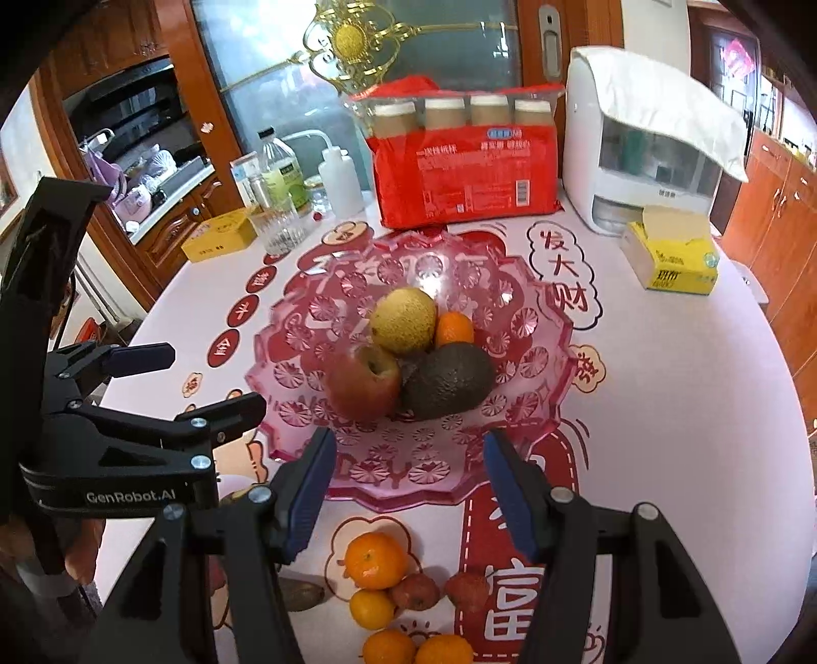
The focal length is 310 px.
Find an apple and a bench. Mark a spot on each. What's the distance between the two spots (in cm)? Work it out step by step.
Apple: pixel (363, 383), depth ~ 23.8 cm
Bench: pixel (664, 409), depth ~ 23.3 cm
Difference across the image ~ 29.4 cm
Depth difference = 23.8 - 23.3 = 0.5 cm
Total distance = sqrt(difference across the image**2 + depth difference**2) = sqrt(29.4**2 + 0.5**2) = 29.4 cm
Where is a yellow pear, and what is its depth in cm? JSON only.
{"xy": [404, 319], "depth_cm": 26.0}
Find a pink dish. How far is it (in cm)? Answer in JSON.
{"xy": [531, 404], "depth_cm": 21.3}
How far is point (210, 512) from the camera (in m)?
0.07
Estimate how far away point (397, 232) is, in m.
0.46
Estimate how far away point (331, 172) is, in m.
0.45
